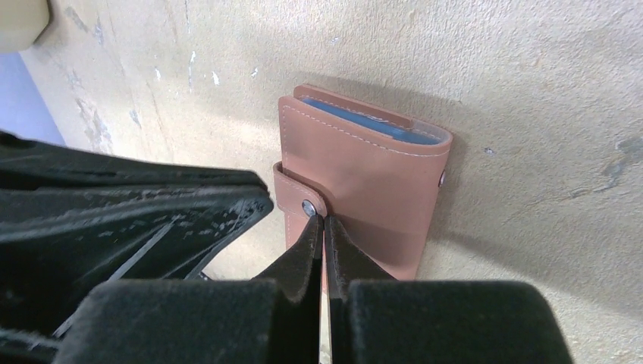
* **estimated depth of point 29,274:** 0.097 m.
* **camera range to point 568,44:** 0.086 m.
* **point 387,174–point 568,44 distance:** 0.062 m.
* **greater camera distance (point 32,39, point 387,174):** Point 32,39.
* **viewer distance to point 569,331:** 0.122 m.
